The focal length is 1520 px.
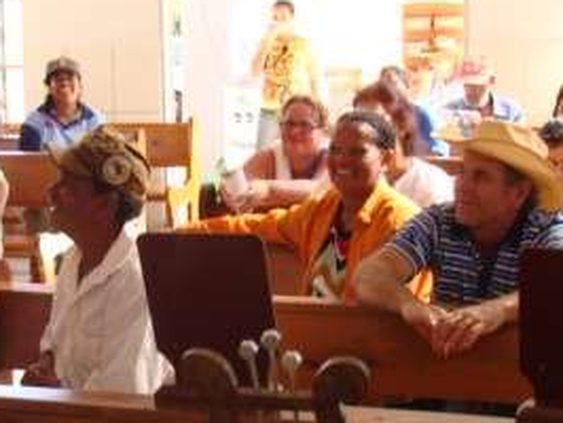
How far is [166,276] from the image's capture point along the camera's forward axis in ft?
8.20

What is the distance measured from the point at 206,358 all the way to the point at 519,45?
9842 millimetres

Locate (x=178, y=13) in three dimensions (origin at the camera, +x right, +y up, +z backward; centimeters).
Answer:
(-77, 147, -1136)

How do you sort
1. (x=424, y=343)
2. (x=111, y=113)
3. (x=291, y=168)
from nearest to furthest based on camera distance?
(x=424, y=343) → (x=291, y=168) → (x=111, y=113)

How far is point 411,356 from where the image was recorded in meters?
3.09

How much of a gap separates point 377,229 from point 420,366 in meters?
0.68

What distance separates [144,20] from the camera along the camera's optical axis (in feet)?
37.6

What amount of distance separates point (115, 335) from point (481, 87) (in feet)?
22.6

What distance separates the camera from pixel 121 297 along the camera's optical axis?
9.83 ft

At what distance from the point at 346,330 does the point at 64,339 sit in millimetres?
573

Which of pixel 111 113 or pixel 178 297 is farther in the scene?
pixel 111 113

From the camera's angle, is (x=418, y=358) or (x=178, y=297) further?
(x=418, y=358)

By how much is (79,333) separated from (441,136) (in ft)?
16.3

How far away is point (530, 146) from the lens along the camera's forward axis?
3.26m

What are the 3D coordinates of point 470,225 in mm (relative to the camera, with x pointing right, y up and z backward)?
(406, -31, -3338)

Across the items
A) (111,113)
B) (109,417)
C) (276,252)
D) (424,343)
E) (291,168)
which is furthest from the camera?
(111,113)

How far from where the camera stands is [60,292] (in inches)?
122

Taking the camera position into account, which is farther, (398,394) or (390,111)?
(390,111)

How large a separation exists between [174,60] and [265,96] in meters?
1.81

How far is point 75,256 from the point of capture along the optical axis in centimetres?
311

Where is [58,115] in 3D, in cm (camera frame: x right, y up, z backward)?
(-112, 49, -759)

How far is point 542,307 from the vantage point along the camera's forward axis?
7.06ft

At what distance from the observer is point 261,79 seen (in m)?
10.3
